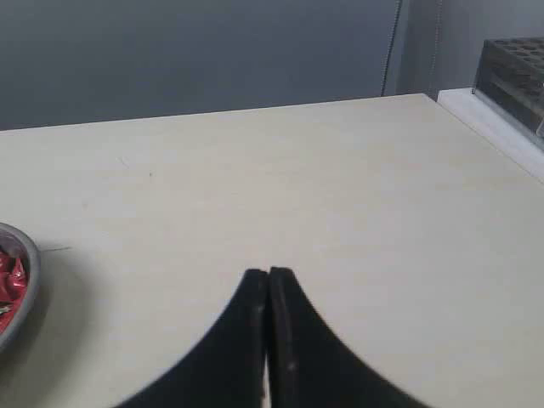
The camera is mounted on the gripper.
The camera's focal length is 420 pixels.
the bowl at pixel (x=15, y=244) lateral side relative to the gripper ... left
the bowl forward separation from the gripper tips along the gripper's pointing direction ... 0.226m
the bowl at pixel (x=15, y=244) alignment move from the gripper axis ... left by 0.218m, down by 0.103m
